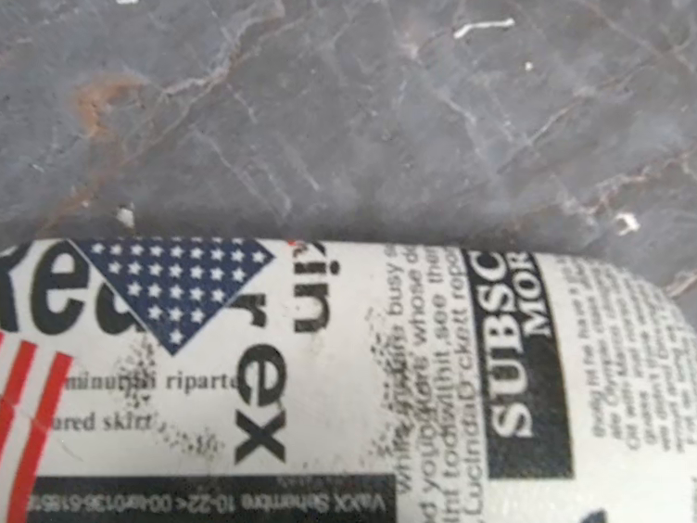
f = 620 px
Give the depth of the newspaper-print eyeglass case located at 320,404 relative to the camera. 0.119 m
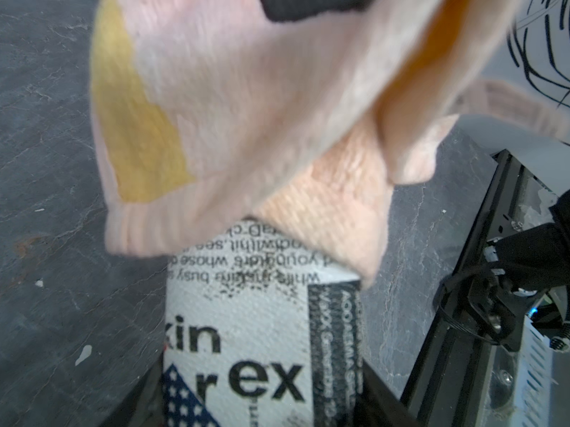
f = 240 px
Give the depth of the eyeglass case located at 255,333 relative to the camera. 0.060 m
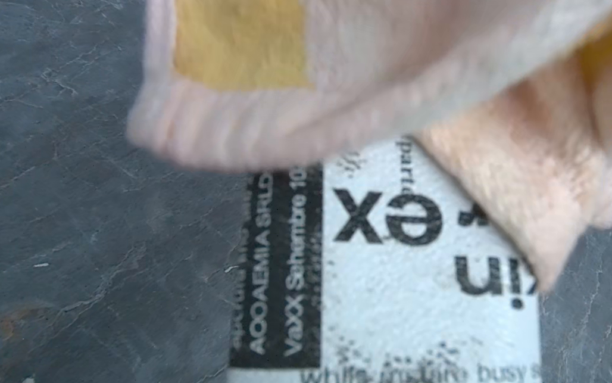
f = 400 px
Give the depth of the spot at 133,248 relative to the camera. 0.244 m
